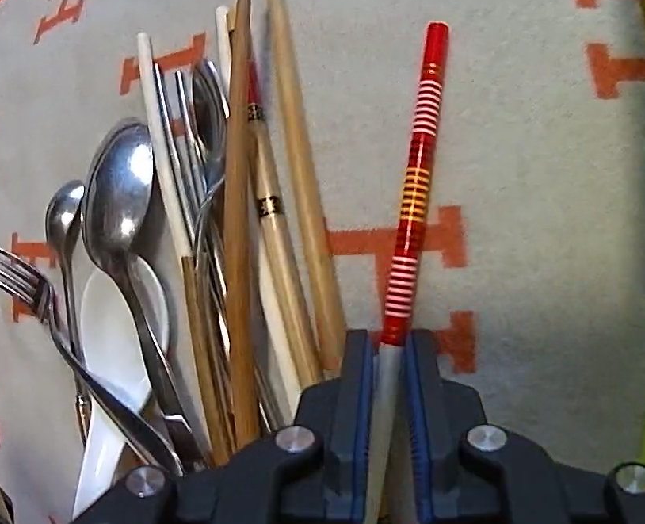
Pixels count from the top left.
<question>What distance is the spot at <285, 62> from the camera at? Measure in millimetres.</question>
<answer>~140 mm.</answer>
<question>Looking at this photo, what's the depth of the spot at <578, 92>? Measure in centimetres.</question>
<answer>~10.7 cm.</answer>
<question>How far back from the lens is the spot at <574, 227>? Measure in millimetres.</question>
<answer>~107 mm.</answer>
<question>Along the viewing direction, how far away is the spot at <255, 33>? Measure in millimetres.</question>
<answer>~148 mm.</answer>
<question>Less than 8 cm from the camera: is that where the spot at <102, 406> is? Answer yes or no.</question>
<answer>No.</answer>
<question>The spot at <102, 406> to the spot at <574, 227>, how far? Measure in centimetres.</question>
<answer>~16.3 cm.</answer>
